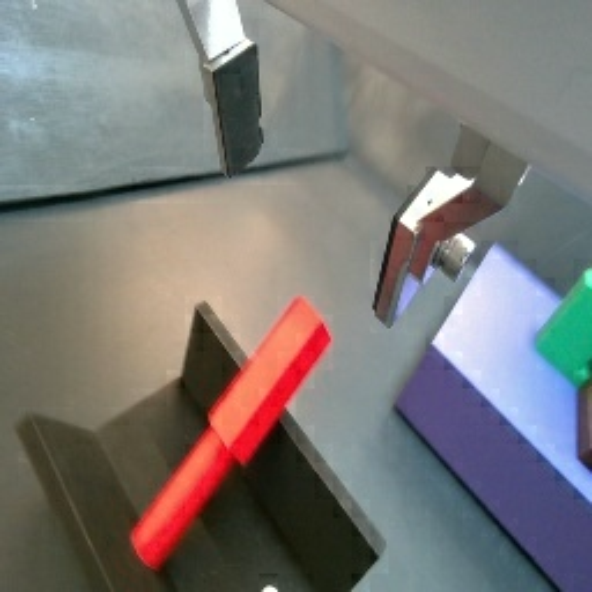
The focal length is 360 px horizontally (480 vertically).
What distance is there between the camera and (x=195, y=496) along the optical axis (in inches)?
5.56

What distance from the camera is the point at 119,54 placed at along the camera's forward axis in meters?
0.300

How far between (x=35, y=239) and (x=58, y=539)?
0.154 m

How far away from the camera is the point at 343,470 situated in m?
0.220

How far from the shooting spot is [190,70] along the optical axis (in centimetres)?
35.3

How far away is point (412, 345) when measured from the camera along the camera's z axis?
12.93 inches

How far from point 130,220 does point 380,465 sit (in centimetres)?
22.9

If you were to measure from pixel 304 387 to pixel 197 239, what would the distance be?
13.0 cm

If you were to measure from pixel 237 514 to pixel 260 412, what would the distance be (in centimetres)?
5.3

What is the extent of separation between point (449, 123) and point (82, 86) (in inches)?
17.16

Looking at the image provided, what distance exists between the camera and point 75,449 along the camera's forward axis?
146 millimetres

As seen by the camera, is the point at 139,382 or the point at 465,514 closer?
the point at 139,382

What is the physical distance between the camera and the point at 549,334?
0.283m

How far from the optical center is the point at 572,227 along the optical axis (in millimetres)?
429

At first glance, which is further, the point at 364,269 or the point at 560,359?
the point at 364,269

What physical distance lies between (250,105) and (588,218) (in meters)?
0.455

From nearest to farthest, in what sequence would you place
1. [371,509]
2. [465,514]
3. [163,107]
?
[371,509] → [465,514] → [163,107]

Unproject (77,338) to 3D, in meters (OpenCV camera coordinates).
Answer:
(-0.121, 0.018, 0.204)

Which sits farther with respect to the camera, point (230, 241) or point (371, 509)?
point (230, 241)

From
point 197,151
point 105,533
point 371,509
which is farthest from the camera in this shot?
point 197,151

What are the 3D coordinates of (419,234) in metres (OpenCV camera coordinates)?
(0.035, -0.012, 0.097)

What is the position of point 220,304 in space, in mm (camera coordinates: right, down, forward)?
(-51, 5, 266)

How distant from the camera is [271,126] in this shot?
0.436m
